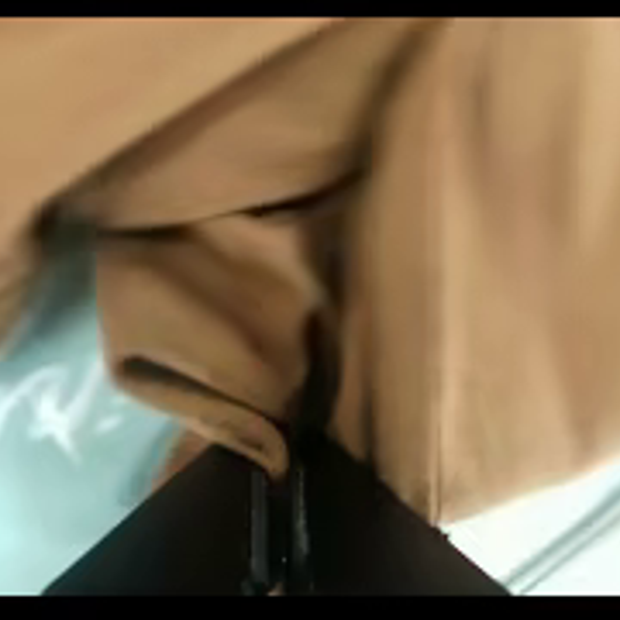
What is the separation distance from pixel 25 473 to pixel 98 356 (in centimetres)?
2.8

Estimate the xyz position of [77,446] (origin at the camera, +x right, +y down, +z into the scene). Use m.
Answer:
(-0.047, 0.028, 0.167)

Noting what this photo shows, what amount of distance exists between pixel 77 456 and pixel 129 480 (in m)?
0.016

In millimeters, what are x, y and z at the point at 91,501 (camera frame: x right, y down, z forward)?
(-47, 41, 175)

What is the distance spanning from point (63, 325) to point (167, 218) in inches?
1.24

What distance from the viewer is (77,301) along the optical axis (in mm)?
151

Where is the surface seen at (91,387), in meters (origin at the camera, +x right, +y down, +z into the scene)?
(-0.043, 0.015, 0.163)

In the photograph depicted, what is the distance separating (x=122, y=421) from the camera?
0.561 ft

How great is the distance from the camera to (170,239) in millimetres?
140

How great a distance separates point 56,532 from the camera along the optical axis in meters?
0.173

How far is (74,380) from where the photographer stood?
159 millimetres

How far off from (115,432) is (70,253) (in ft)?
0.145

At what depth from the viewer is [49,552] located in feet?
0.571

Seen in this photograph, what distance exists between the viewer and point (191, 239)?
0.140 meters

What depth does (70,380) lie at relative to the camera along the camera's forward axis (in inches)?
6.26

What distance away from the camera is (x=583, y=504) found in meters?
0.389
